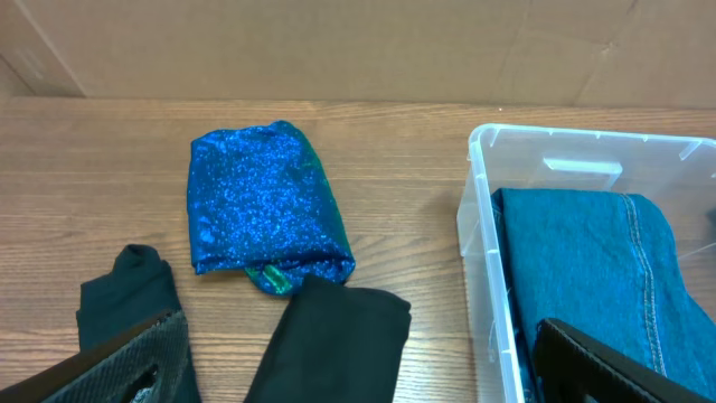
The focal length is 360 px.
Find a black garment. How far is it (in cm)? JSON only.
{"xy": [331, 357], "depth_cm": 33.1}
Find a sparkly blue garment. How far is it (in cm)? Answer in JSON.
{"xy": [266, 231], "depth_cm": 39.7}
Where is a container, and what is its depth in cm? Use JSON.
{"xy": [660, 167], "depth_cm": 40.0}
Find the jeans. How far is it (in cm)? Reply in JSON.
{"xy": [587, 247], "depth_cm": 36.8}
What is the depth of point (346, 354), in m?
0.332
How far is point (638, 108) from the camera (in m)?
0.617
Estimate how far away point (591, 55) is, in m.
0.542
